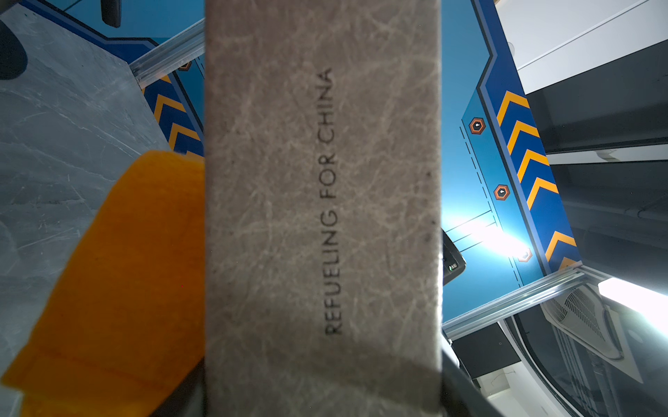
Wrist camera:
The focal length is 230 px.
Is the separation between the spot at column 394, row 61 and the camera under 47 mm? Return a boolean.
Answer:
false
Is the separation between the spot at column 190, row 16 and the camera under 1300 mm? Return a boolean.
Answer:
true
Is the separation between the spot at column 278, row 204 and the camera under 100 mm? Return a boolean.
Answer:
true
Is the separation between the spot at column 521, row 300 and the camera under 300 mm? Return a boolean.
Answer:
false
